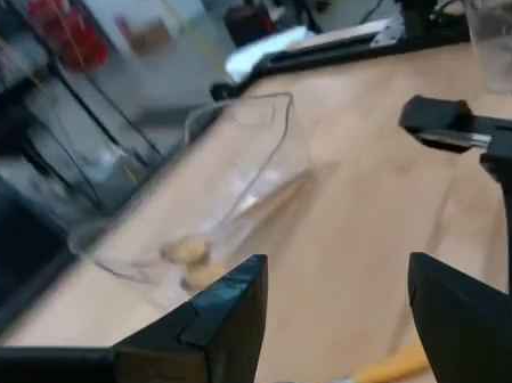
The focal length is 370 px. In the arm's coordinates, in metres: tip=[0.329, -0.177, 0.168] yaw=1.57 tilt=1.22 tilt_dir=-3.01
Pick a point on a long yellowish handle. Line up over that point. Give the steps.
Long yellowish handle: pixel (407, 363)
Going straight down, the gripper lands: below the image
Error right in the image ≈ 0.009 m
Error up in the image ≈ 0.054 m
Image right, in the arm's axes = (cos(yaw), sin(yaw)) = (cos(1.57), sin(1.57)) = (0.001, 1.000)
Image up, in the arm's axes = (-sin(yaw), cos(yaw)) = (-1.000, 0.001)
Move = error right · image right + error up · image up = 0.009 · (0.001, 1.000) + 0.054 · (-1.000, 0.001) = (-0.054, 0.009) m
Target = tip + move = (0.329, -0.177) + (-0.054, 0.009) = (0.275, -0.168) m
Distance to move = √((-0.054)² + 0.009²) = 0.055 m
Lined up before moving (within 0.02 m)? 0.055 ≥ 0.02, so no
